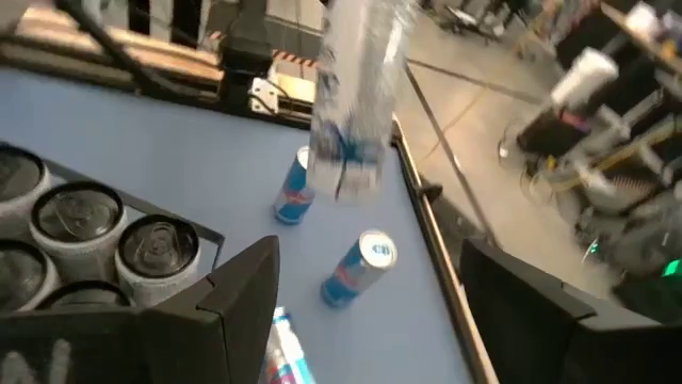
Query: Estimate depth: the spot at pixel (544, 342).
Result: Approx. 6.9 cm.
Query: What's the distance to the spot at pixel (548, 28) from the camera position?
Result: Approx. 454.4 cm.
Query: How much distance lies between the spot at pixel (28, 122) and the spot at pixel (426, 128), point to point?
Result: Approx. 248.1 cm.
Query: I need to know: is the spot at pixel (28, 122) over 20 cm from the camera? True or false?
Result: True.
